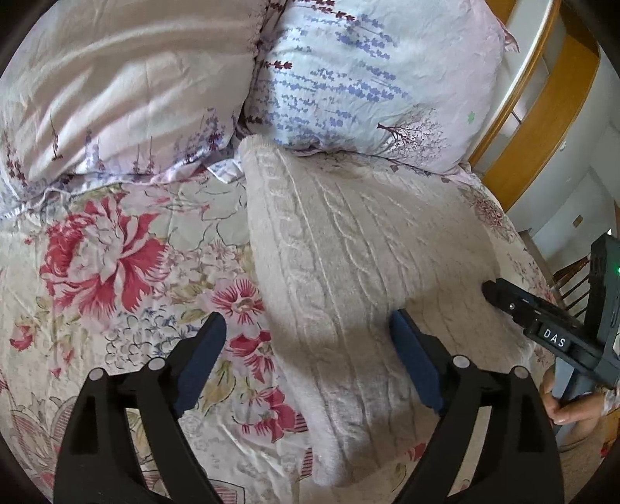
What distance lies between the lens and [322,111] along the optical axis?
22.1 centimetres

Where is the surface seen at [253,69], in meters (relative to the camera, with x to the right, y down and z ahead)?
(-0.055, -0.186, 0.182)

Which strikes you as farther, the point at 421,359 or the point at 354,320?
the point at 354,320

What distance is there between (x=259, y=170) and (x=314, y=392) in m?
0.141

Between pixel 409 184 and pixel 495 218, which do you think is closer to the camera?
pixel 409 184

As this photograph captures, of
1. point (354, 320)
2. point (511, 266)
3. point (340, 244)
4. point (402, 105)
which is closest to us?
point (354, 320)

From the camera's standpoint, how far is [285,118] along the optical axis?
217 millimetres

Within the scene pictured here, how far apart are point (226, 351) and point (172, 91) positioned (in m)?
0.192

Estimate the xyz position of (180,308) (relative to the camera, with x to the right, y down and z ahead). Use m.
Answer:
(-0.077, 0.033, 0.126)

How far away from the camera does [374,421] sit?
81 millimetres

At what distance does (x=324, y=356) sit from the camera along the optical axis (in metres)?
0.095

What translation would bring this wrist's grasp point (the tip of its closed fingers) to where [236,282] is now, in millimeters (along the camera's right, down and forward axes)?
(-46, -16, 20)

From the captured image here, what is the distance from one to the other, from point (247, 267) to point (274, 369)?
0.070 m

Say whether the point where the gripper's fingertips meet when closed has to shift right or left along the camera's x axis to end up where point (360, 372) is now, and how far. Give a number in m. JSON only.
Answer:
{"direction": "right", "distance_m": 0.023}

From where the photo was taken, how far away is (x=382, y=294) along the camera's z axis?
0.122 meters

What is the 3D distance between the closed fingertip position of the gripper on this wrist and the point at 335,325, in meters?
0.030

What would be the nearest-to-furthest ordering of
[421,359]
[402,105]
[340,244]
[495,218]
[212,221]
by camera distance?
[421,359], [340,244], [212,221], [402,105], [495,218]

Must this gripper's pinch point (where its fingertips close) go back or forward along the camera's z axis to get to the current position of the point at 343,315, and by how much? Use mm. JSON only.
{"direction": "back", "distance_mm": 24}

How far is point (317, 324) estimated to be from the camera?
0.102 metres

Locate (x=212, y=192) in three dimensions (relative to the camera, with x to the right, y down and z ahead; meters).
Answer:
(-0.081, -0.051, 0.184)

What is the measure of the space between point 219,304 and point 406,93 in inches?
11.47

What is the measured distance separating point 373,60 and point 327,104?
7.5cm

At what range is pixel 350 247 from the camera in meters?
0.132

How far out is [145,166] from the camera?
0.161 meters

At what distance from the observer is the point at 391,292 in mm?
126

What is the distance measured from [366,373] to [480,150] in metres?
0.797

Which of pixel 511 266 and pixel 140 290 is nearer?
pixel 140 290
